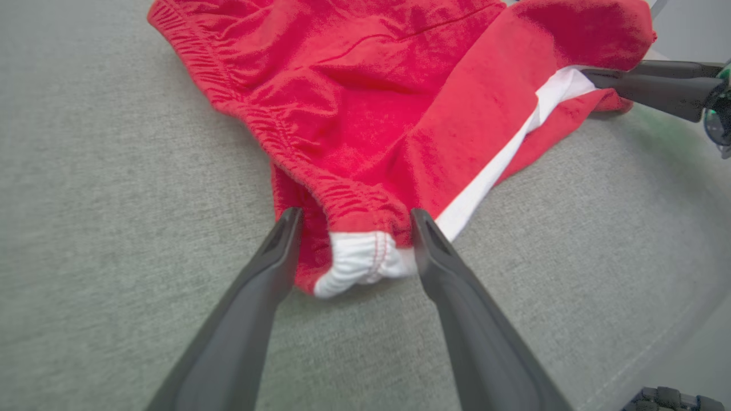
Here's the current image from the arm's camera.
Is the separation between point (133, 238) and the camera under 2 in? Answer yes or no. no
Is the separation between point (355, 223) and the camera under 1.6 in? Answer yes or no. no
Is the separation between point (245, 298) and the camera under 1.4 in? Answer yes or no. no
Is the separation between point (64, 224) and the camera under 2 in? Answer yes or no. no
Is the separation between point (80, 76) and the camera under 2 in? Answer yes or no. no
Is the separation between point (184, 139) and the camera under 10 in? Answer yes or no. yes
